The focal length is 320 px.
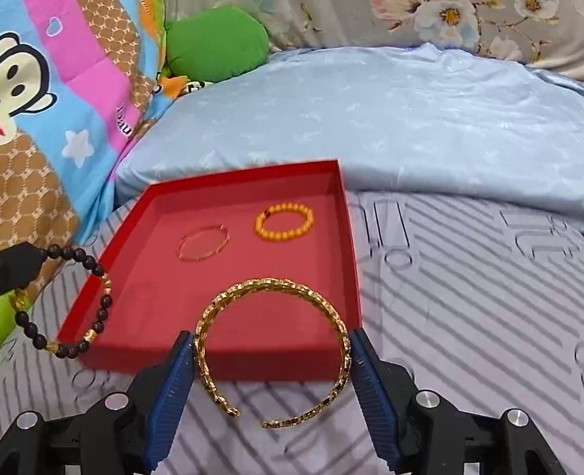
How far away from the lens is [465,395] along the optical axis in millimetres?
182

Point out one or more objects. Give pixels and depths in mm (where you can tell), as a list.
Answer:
- red tray (351, 261): 245 mm
- orange bead bracelet (284, 222)
- thin clear bangle (203, 243)
- gold cuff bangle (270, 350)

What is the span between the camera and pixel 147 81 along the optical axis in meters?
0.619

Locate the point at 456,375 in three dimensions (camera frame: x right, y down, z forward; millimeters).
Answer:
(120, 96, 195)

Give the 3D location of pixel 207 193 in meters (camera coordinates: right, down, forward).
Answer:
(-0.105, -0.056, 0.392)

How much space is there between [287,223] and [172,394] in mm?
283

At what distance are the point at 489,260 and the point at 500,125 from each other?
314mm

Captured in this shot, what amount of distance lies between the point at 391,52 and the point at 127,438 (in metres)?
1.062

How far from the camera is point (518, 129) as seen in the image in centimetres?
42.7

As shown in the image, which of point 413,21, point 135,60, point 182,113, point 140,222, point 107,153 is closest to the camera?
point 140,222

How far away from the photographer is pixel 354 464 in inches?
6.36

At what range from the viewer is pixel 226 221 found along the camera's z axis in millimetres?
377

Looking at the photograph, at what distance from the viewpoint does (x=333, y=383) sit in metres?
0.208

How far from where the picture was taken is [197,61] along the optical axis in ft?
2.750

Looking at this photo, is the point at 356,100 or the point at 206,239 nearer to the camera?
the point at 206,239

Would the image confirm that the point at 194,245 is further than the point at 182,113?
No

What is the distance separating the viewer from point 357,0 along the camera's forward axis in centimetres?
82.1

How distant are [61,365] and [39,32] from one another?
0.547 m
